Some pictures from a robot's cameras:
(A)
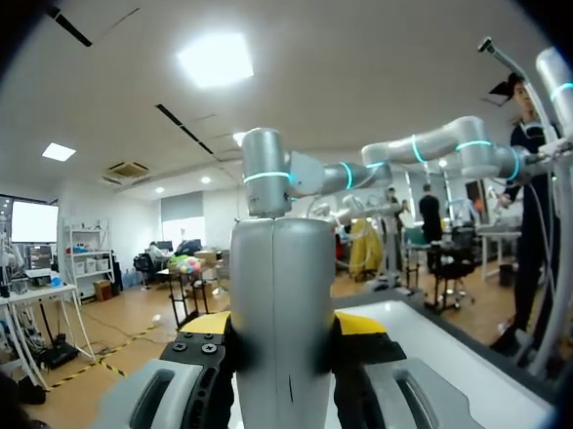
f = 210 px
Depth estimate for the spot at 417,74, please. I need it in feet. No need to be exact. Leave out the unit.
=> 5
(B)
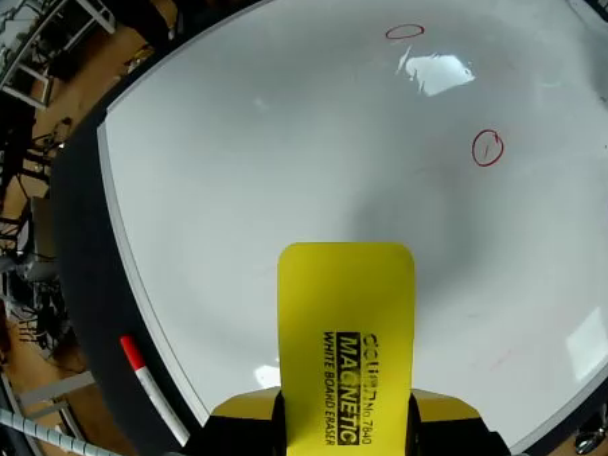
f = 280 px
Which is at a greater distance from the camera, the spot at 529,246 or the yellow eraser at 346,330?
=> spot at 529,246
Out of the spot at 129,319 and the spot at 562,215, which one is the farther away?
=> spot at 129,319
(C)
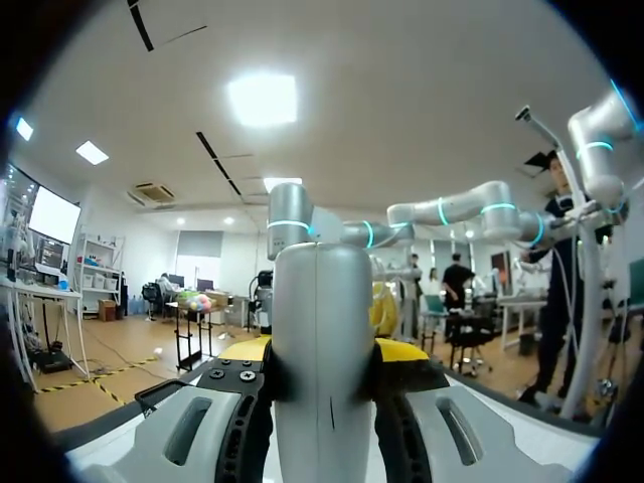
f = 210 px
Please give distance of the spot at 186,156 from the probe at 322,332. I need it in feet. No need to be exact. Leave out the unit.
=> 10
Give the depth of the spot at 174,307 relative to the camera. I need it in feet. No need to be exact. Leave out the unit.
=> 6
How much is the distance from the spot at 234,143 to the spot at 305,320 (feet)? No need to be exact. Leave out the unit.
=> 9
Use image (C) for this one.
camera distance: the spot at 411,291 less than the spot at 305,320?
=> No
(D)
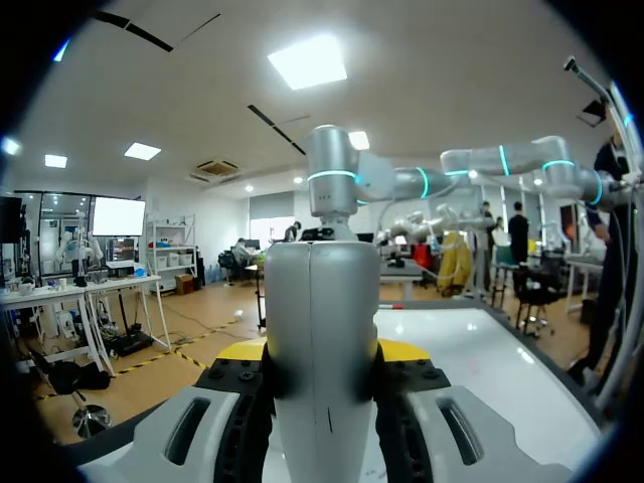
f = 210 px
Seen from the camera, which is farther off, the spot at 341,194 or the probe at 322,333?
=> spot at 341,194
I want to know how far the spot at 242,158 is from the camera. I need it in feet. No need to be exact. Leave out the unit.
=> 11
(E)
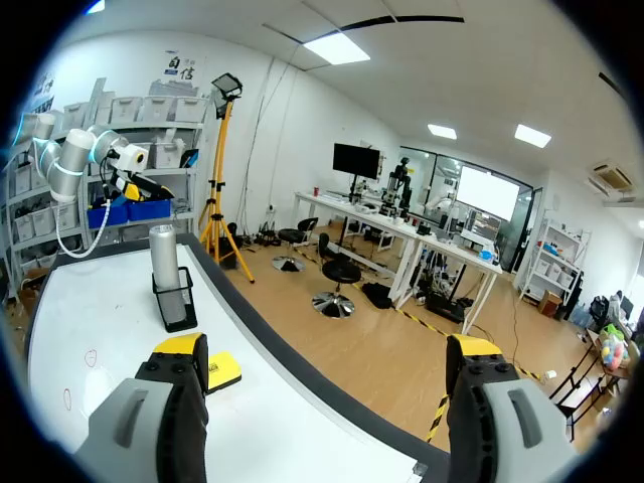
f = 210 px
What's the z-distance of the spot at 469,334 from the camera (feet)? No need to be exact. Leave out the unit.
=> 5
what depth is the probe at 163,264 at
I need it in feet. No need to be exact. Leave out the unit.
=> 1
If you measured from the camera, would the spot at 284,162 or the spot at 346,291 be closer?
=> spot at 346,291
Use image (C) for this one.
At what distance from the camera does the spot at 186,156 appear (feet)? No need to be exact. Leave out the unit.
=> 7
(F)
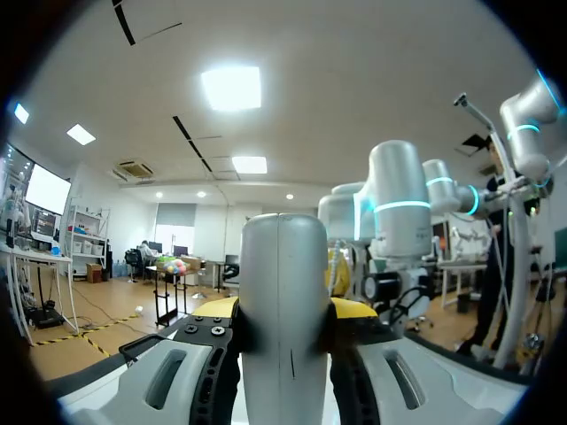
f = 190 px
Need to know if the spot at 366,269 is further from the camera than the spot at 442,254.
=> No
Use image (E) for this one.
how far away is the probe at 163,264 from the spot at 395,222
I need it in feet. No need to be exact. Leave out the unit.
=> 6
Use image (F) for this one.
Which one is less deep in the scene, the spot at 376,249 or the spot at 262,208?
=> spot at 376,249
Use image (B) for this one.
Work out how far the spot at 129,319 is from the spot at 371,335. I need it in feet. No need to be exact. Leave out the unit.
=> 1
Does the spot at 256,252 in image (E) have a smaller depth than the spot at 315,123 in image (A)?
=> Yes
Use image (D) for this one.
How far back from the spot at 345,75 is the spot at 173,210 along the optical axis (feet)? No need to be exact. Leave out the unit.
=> 8
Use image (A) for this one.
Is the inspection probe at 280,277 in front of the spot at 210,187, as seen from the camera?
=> Yes
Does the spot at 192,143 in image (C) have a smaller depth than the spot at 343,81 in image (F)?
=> No
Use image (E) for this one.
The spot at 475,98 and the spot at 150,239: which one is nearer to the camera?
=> spot at 150,239
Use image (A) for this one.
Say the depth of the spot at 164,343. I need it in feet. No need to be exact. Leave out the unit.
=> 5
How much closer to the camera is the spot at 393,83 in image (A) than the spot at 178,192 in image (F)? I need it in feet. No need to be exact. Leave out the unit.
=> 8
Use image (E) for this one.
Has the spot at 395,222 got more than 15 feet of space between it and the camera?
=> No
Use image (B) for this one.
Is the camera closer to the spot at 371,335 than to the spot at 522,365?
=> Yes
